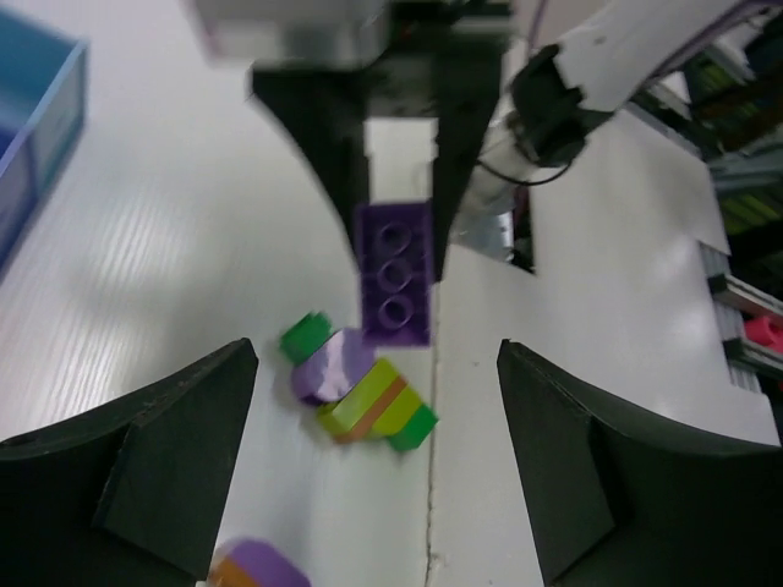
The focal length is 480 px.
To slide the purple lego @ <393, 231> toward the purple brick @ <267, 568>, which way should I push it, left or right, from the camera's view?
left
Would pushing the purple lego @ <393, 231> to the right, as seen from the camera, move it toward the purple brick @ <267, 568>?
no
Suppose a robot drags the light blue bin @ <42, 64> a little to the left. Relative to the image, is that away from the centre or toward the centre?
away from the centre
